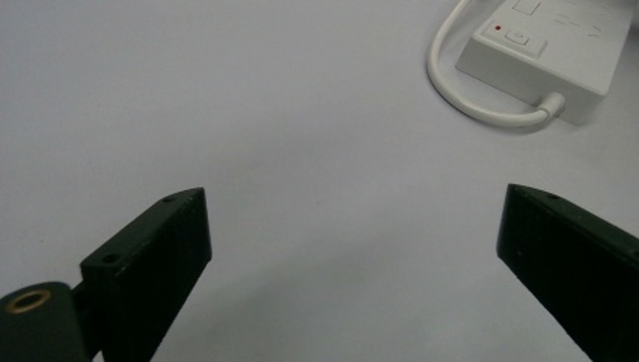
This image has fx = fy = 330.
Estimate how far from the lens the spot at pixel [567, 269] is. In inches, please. 2.8 in
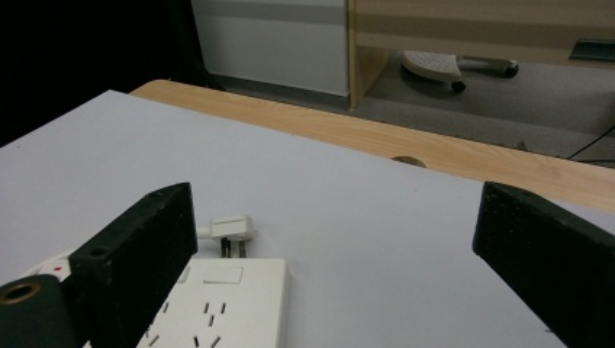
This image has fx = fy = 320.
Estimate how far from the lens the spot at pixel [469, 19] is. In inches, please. 44.3 in
